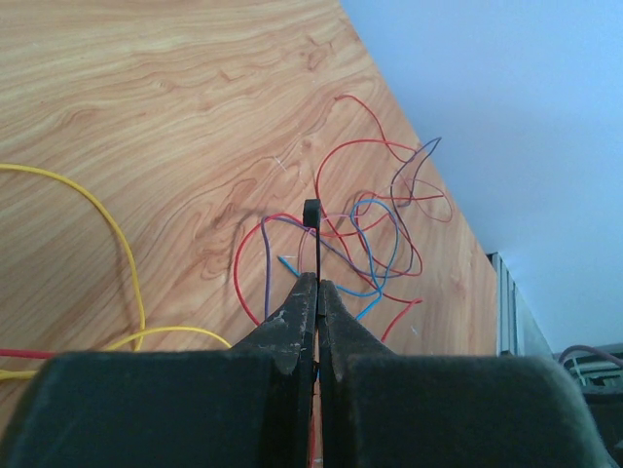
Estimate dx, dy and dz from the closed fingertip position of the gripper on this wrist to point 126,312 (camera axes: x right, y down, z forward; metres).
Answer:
(-0.081, 0.013, 0.011)

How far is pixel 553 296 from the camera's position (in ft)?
2.270

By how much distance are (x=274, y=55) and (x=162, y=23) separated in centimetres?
10.9

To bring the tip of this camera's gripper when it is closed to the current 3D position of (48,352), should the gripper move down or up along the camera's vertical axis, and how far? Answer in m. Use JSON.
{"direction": "down", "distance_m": 0.023}

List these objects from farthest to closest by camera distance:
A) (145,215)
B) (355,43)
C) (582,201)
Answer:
(582,201) → (355,43) → (145,215)

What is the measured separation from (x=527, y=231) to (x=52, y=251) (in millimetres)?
667

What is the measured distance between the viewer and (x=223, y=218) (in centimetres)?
21.9

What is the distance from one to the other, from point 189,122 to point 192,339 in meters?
0.125

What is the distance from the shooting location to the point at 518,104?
532 millimetres

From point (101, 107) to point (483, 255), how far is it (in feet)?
1.850

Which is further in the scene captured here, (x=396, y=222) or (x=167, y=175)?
(x=396, y=222)

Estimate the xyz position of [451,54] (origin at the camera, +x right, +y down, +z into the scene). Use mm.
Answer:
(186, -255, 525)

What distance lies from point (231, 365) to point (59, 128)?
0.178 meters

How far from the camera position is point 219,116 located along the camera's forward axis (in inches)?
9.62

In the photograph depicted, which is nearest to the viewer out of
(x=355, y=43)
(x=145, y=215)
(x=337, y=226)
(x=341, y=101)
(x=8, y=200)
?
(x=8, y=200)

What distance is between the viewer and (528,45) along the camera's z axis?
0.491 meters

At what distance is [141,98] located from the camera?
20.2 centimetres

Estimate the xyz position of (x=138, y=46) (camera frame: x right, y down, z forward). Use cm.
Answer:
(-10.1, -10.8, 21.2)

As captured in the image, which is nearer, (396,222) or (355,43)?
(396,222)

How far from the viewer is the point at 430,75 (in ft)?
1.799

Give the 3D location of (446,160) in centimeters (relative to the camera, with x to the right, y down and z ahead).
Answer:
(20.6, -12.3, 60.8)

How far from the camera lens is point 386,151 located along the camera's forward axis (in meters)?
0.438

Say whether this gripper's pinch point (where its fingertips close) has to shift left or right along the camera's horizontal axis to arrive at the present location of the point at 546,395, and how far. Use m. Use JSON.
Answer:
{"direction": "right", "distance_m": 0.020}

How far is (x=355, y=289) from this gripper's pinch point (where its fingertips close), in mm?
154

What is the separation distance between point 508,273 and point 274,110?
0.575 meters

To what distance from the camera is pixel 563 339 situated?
0.738m
